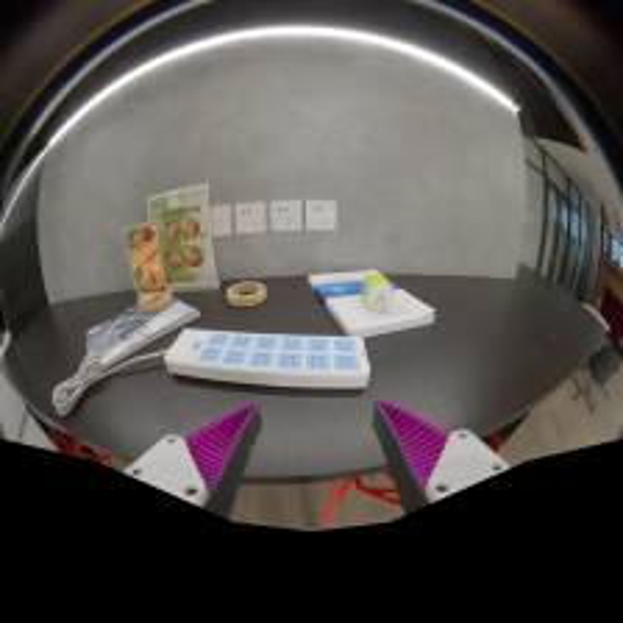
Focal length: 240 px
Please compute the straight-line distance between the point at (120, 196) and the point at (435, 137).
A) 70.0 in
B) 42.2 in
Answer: B) 42.2 in
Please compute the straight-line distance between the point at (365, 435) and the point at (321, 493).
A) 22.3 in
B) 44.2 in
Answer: B) 44.2 in
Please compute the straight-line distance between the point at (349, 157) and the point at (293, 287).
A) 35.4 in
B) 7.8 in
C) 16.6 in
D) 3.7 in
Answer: C) 16.6 in
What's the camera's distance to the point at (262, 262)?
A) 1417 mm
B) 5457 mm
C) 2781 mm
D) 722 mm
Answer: D) 722 mm
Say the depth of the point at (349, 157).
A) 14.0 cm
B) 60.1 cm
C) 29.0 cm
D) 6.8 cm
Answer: B) 60.1 cm
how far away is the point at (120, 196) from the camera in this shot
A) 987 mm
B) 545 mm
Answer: B) 545 mm
